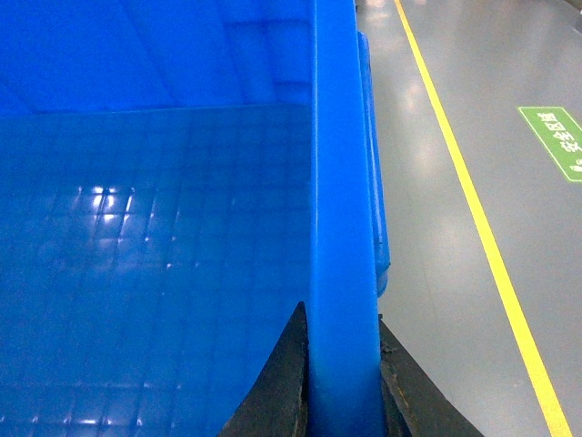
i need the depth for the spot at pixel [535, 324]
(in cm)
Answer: Somewhere near 123.4 centimetres.
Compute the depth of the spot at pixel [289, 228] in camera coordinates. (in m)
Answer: 0.267 metres, roughly.
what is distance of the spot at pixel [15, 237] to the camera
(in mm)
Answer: It's 282 millimetres away.
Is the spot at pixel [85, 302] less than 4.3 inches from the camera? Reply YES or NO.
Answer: NO
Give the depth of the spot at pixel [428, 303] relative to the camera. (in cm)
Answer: It's roughly 126.1 centimetres from the lens.
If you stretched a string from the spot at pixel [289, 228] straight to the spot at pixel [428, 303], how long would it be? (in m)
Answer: approx 1.127 metres
